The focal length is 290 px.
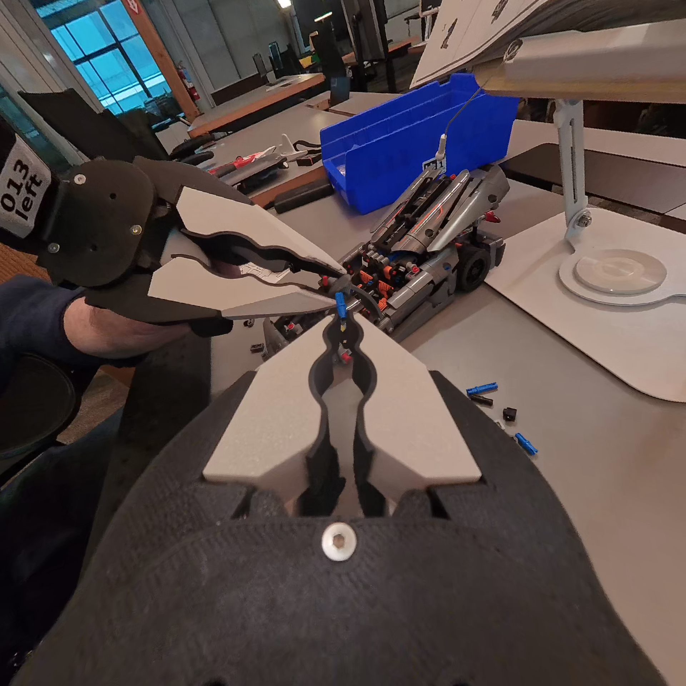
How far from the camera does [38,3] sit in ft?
12.525

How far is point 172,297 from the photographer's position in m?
0.155

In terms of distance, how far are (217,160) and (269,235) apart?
121.8 centimetres

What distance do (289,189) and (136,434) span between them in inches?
21.85

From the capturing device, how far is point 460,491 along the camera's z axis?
0.061 meters

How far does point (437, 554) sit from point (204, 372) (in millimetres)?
336

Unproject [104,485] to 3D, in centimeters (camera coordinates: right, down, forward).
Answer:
(-21.3, 12.8, 25.7)

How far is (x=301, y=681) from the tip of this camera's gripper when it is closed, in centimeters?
13.0

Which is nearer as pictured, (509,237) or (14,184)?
(14,184)

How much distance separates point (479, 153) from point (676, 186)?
0.830 ft

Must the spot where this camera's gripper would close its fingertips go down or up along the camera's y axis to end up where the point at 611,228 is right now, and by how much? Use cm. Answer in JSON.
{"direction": "up", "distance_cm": 10.6}

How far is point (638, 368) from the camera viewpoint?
0.208 metres

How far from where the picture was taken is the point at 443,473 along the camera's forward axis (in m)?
0.064

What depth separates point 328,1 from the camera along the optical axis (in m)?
4.685

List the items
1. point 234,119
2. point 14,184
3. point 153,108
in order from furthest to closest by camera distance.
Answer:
point 153,108 → point 234,119 → point 14,184

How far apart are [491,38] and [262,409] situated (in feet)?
1.038

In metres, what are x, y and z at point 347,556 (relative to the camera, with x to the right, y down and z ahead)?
(0.001, 0.037, 0.050)

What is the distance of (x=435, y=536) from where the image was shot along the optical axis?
1.97 inches

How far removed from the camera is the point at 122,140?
129.1 centimetres

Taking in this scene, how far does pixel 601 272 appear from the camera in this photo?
262 millimetres

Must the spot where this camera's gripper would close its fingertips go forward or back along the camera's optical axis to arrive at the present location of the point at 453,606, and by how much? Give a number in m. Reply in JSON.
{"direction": "back", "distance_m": 0.110}

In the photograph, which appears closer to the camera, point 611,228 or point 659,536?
point 659,536

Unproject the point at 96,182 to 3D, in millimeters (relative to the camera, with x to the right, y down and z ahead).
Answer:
(-134, -87, 156)

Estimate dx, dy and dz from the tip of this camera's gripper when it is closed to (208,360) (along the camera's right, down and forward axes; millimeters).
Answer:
(-165, 36, 198)

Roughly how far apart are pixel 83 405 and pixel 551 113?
123.73 inches

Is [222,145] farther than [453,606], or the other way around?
[222,145]

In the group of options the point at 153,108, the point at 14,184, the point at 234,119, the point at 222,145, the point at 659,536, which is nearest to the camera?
the point at 14,184
